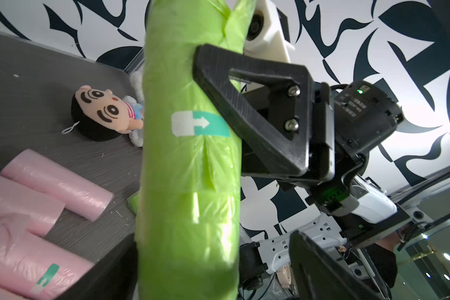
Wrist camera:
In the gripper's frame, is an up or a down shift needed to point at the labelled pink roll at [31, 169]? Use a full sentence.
In the gripper's frame, pointing straight at the labelled pink roll at [31, 169] requires the gripper to move down.
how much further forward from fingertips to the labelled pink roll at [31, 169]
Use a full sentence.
The forward offset of the labelled pink roll at [31, 169] from the gripper's fingertips along the gripper's axis is 142mm.
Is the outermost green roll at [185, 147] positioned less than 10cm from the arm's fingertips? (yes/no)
Yes
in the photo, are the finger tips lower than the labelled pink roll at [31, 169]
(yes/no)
Yes.
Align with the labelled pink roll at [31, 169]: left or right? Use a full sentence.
For alignment with the labelled pink roll at [31, 169], the direction of travel is left.
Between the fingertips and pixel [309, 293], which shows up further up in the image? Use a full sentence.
In the image, the fingertips appear further up.
